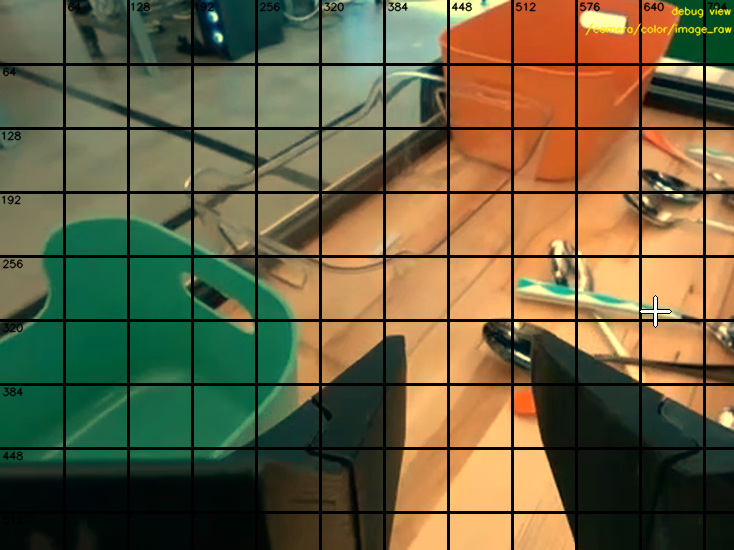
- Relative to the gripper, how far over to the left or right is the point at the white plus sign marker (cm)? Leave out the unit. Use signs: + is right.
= 16.0
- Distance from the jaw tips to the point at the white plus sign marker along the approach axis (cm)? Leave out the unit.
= 24.7
